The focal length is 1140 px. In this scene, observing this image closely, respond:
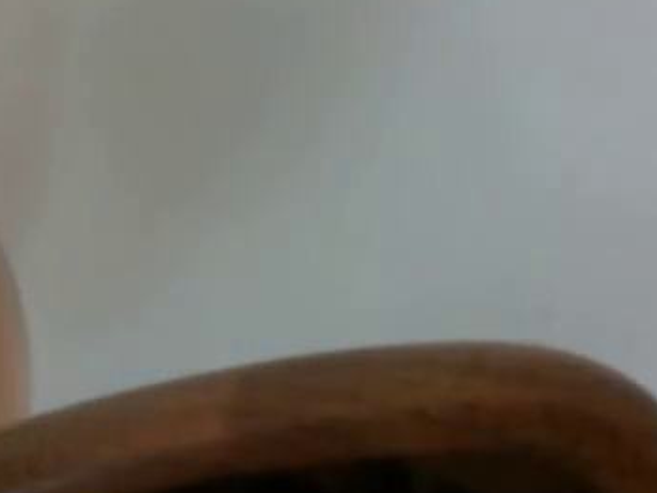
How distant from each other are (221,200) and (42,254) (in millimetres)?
54

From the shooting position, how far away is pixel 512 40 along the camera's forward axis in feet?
1.199

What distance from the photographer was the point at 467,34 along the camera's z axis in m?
0.359

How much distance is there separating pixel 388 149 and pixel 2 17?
118mm

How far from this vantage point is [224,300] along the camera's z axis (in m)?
0.328

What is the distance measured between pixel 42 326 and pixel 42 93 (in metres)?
0.064

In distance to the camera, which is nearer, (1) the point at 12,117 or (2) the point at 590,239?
(1) the point at 12,117

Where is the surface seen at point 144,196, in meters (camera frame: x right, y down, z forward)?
(-0.052, -0.014, 0.319)

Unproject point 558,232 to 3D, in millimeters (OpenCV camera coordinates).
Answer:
(72, -4, 371)

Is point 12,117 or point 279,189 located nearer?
point 12,117

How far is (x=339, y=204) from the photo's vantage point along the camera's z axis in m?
0.342

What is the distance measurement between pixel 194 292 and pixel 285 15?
8.4 centimetres

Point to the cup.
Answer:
(381, 413)

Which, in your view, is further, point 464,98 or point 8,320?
point 464,98

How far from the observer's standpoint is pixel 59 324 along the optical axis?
1.015 ft

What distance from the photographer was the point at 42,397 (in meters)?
0.308

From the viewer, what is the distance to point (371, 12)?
347 mm

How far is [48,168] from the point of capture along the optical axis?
0.309 meters
